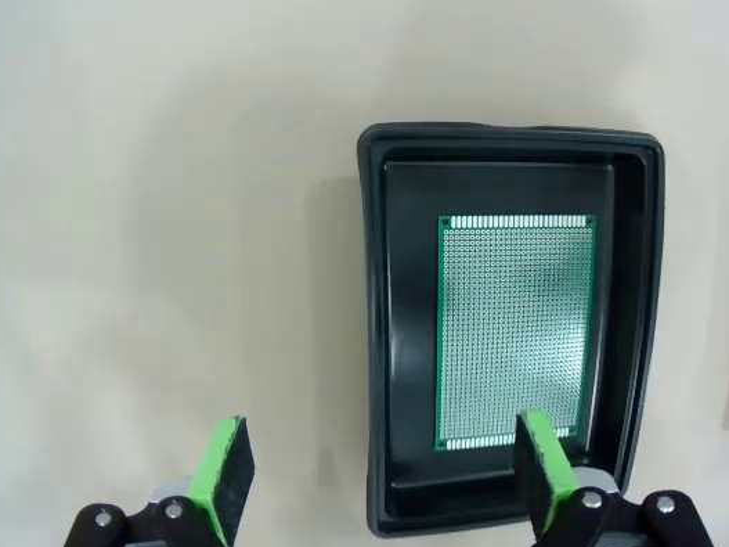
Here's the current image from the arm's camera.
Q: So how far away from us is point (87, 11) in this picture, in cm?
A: Approx. 19.8 centimetres.
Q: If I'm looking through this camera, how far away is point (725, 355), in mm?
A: Approx. 250 millimetres.
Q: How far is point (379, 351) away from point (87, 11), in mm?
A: Approx. 217 millimetres.
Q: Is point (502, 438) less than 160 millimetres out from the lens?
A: No.
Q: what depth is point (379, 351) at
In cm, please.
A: Approx. 20.4 centimetres.
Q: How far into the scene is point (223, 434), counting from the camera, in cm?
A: Approx. 13.2 centimetres.
